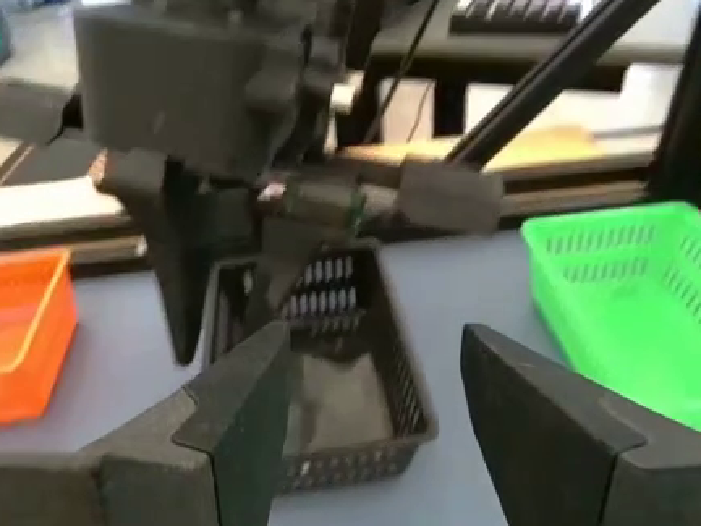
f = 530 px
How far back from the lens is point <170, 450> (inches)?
approximately 2.3in
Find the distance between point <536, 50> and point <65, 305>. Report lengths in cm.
approximately 52.1cm
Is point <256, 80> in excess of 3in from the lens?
yes
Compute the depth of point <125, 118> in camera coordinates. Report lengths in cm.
approximately 13.2cm
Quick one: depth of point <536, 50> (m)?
approximately 0.570m
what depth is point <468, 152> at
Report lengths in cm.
approximately 39.5cm
